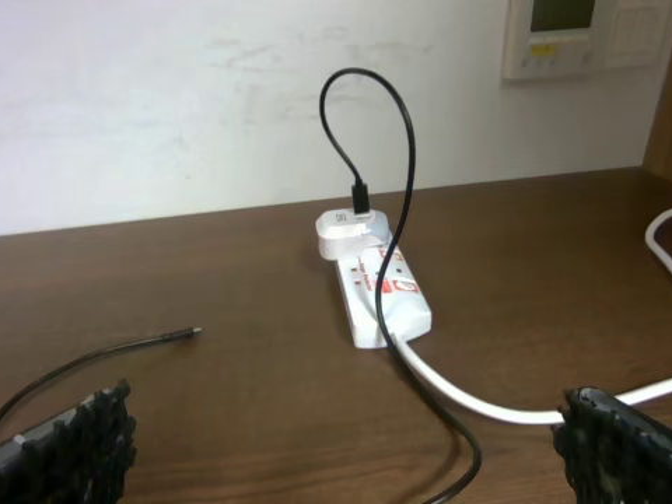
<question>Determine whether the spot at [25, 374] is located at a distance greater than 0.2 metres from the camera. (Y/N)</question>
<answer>Y</answer>
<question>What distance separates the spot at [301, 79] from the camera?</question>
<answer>About 0.551 metres</answer>
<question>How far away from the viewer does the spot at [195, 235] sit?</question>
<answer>About 0.558 metres</answer>
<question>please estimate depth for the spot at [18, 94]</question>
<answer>About 0.520 metres</answer>
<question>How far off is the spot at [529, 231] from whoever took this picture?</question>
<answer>About 0.517 metres</answer>
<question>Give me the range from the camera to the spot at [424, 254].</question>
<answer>About 0.488 metres</answer>
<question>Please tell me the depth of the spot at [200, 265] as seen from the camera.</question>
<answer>About 0.495 metres</answer>
